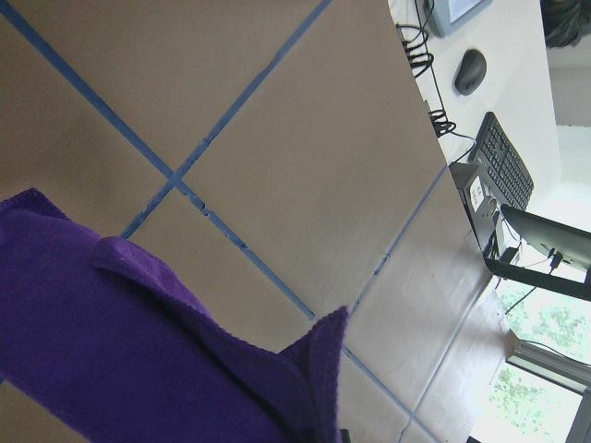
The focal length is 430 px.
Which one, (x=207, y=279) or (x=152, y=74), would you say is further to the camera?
(x=207, y=279)

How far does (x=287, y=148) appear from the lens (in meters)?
0.555

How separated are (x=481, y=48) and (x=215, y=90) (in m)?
0.808

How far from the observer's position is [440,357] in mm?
1000

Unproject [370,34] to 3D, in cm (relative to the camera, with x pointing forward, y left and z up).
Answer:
(61.1, -10.6, 27.0)

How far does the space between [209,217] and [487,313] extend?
3.012ft

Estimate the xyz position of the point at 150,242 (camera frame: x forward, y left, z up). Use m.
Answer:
(0.455, 0.154, -0.019)

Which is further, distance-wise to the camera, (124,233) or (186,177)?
(186,177)

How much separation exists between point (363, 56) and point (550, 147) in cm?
116.6

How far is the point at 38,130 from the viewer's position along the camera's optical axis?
36.5cm

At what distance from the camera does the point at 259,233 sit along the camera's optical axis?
1.821ft

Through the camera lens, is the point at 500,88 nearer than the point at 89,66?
No

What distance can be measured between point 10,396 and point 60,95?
0.909 feet

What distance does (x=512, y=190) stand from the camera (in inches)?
50.47

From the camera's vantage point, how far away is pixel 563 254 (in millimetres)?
1011

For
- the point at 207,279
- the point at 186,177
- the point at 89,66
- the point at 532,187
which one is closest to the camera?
the point at 89,66

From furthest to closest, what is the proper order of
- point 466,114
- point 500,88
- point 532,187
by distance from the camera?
point 532,187 > point 500,88 > point 466,114

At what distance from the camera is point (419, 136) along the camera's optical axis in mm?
748

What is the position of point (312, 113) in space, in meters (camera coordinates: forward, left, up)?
(0.570, -0.022, 0.146)

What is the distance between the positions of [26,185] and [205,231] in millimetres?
186

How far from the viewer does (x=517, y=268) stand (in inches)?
43.69

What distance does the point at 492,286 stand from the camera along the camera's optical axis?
1126 mm

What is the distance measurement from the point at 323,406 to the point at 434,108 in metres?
0.862
